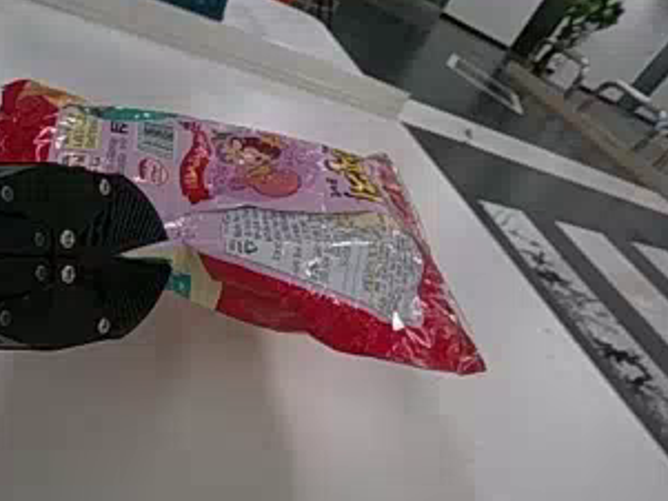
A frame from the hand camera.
Q1. What's the depth of the spot at <118, 353> in this frame? A rough figure will do. Spell it out.
A1. Twenty-five centimetres.

Q2. Please give distance of the spot at <569, 76> from the spot at <580, 300>. A rough figure will do. Spell it out.
A2. Seven hundred twenty-three centimetres.

Q3. Say which is nearer to the lens: the spot at <569, 76> or the spot at <427, 107>.
A3. The spot at <427, 107>.

